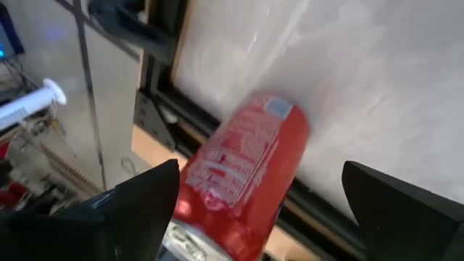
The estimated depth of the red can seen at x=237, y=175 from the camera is thirteen centimetres.
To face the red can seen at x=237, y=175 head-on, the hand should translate one centimetre left and one centimetre down.
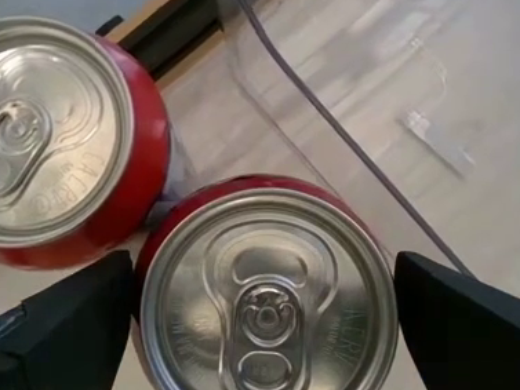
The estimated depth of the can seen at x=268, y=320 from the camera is nine centimetres.
